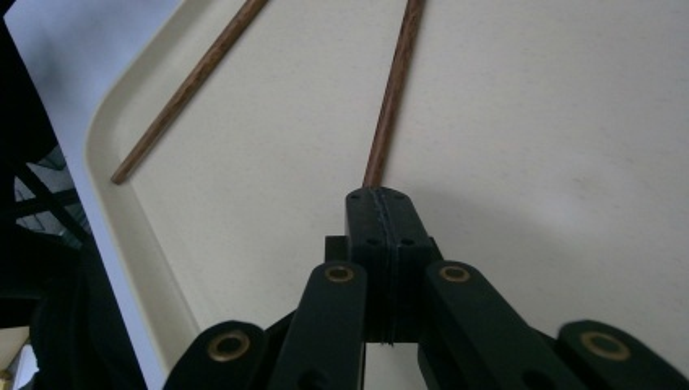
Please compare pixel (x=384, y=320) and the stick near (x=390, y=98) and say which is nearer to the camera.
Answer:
pixel (x=384, y=320)
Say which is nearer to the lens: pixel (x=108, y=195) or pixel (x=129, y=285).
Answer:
pixel (x=129, y=285)
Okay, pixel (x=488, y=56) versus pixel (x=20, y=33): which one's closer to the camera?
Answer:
pixel (x=488, y=56)
